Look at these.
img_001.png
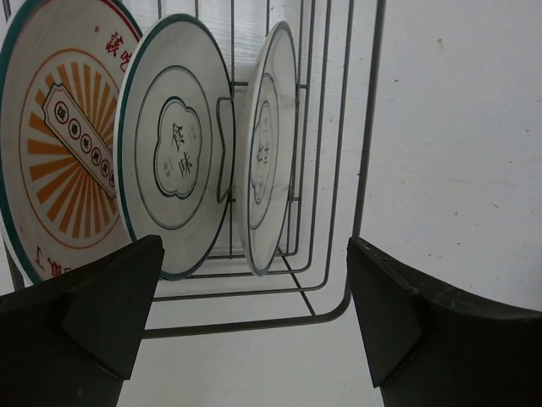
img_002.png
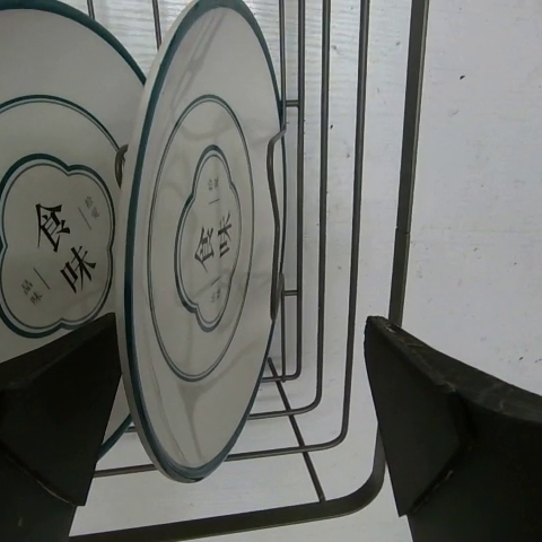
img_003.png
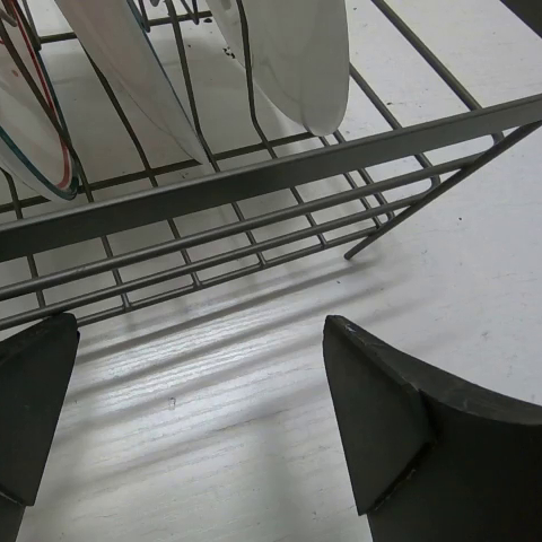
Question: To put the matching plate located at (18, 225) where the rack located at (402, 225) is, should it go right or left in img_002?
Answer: right

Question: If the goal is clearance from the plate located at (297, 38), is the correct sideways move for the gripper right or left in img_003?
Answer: left

